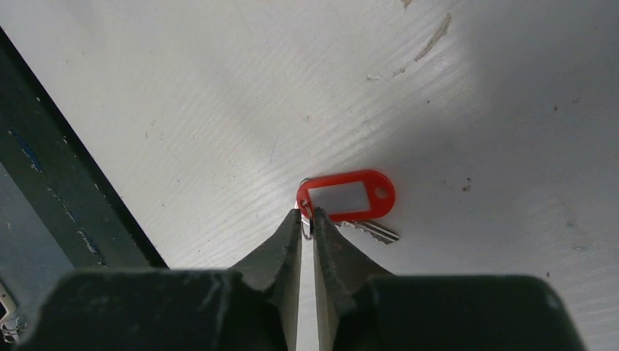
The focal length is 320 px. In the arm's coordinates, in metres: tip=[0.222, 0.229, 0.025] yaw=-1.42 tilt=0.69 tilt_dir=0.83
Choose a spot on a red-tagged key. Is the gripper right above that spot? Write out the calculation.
Red-tagged key: pixel (349, 195)
Going straight down, the gripper lands at: (315, 208)
Offset right in the picture ≈ 0.017 m
Offset up in the picture ≈ 0.011 m
Picture right, in the arm's axes = (cos(yaw), sin(yaw)) = (cos(-1.42), sin(-1.42)) = (0.150, -0.989)
Picture up, in the arm's axes = (-sin(yaw), cos(yaw)) = (0.989, 0.150)
Move = offset right × picture right + offset up × picture up = 0.017 × (0.150, -0.989) + 0.011 × (0.989, 0.150) = (0.013, -0.015) m
Goal = tip + move = (0.222, 0.229) + (0.013, -0.015) = (0.235, 0.214) m
Length of the move = √(0.013² + (-0.015)²) = 0.01985 m
Lined up (within 0.02 m)? 0.01985 < 0.02, so yes
